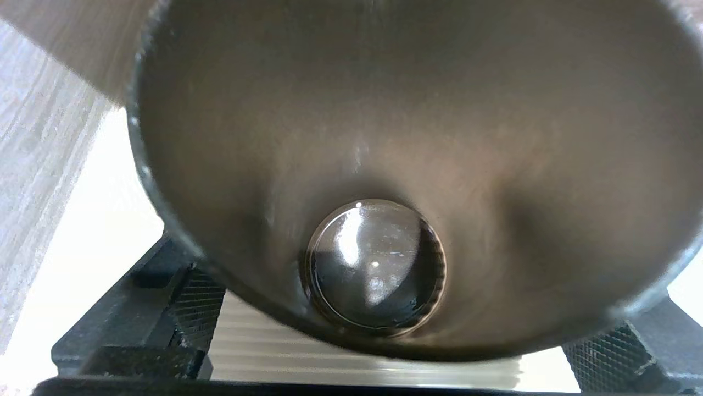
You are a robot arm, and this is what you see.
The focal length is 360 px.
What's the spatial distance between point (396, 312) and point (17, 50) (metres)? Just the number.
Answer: 0.204
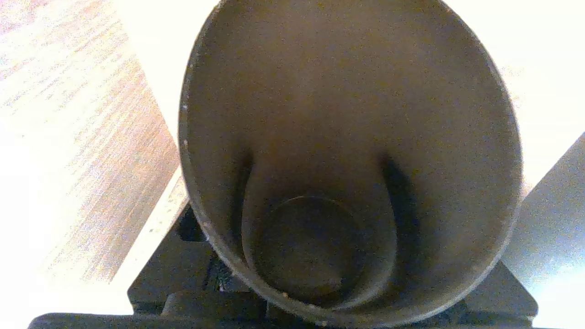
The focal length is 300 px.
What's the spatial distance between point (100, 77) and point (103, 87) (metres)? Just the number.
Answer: 0.005
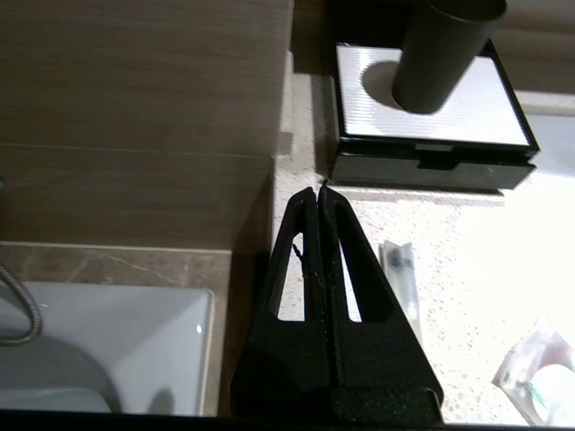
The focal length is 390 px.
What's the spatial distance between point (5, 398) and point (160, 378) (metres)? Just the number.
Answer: 0.301
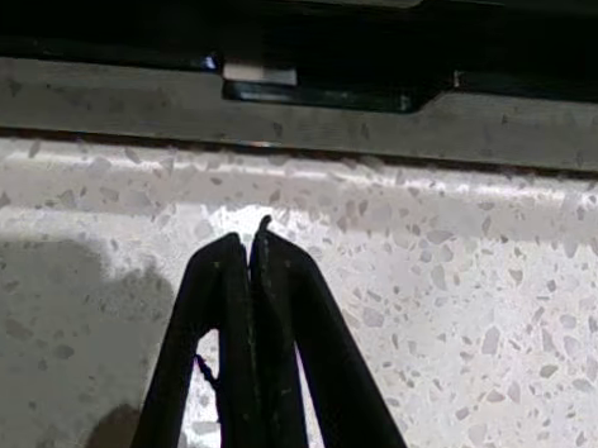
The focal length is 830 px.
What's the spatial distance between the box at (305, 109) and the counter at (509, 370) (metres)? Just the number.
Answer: 0.090
